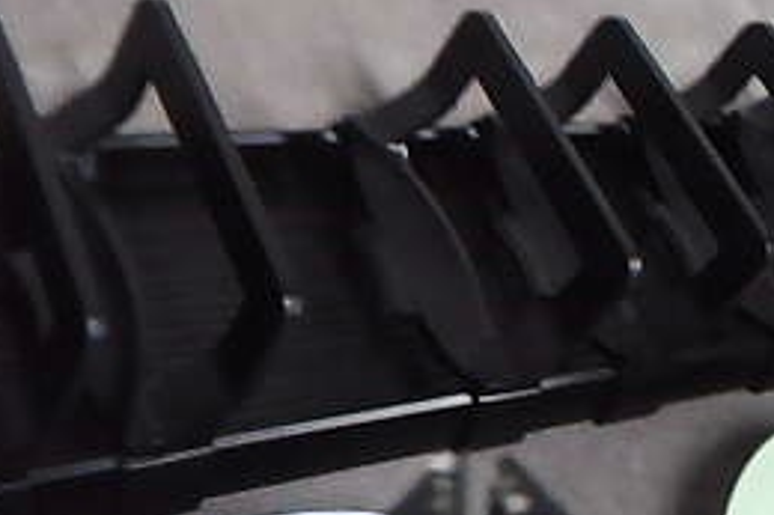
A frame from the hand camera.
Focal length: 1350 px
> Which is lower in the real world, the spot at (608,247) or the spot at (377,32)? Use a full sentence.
Of the spot at (608,247) and the spot at (377,32), the spot at (377,32) is lower.
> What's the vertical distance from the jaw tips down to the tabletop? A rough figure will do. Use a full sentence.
To bring its tips level with the tabletop, the hand must descend 0.20m.
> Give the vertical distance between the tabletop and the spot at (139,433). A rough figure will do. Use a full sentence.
The spot at (139,433) is 0.03m above the tabletop.
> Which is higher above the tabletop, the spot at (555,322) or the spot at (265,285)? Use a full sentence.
Of the spot at (555,322) and the spot at (265,285), the spot at (265,285) is higher.
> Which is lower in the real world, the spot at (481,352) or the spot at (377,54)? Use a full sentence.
The one that's lower is the spot at (377,54).
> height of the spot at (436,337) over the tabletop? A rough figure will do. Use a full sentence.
Measured up from the tabletop, the spot at (436,337) is at 0.02m.
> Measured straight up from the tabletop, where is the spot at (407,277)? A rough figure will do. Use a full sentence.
The spot at (407,277) is 0.02m above the tabletop.
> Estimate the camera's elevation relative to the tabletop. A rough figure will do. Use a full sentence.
The camera is 0.30m above the tabletop.
